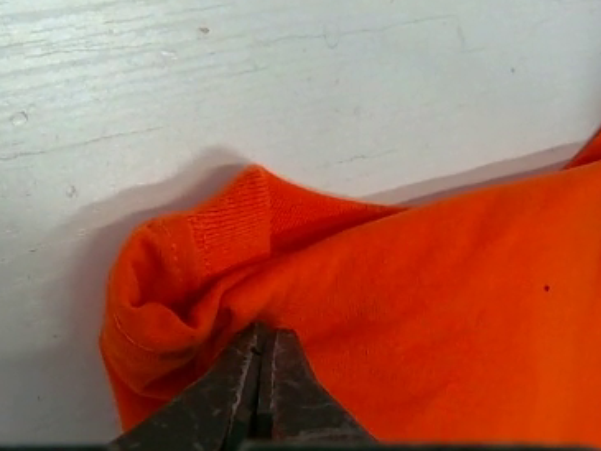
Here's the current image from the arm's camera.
### What's the as-the-crow-flies distance from the spot at pixel x=320, y=223 to the spot at pixel x=93, y=76? (Unit: centimeters) Reply in plain English.
Just about 6.3 cm.

### Which one is deeper in the image, the spot at pixel x=93, y=76 or the spot at pixel x=511, y=330? Reply in plain English.
The farther one is the spot at pixel x=511, y=330.

### Distance from the spot at pixel x=265, y=362 to the spot at pixel x=511, y=330? (Unit: centimeters) Reply in plain English.
Roughly 11.6 cm.

### What's the distance to the spot at pixel x=162, y=125 from the camera position? (Unit: centimeters) Reply in plain English.
It's roughly 13.6 cm from the lens.

### How far does the camera sit from the spot at pixel x=265, y=362? (Unit: centimeters) Reply in plain English.
About 11.9 cm from the camera.

### what depth is the spot at pixel x=320, y=223 at
(Unit: centimeters) Reply in plain English.
Looks like 15.9 cm.

